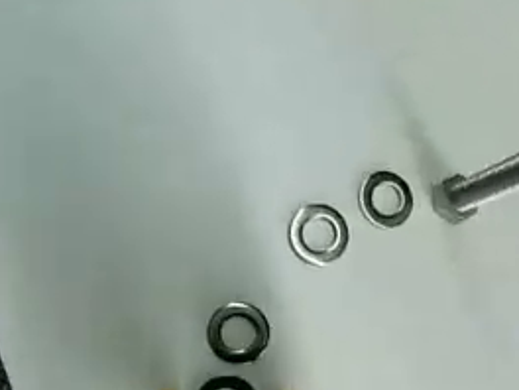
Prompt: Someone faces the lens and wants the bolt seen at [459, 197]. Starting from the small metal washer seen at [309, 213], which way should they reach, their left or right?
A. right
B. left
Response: B. left

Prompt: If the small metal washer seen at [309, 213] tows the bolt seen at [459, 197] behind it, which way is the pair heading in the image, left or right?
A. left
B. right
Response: A. left

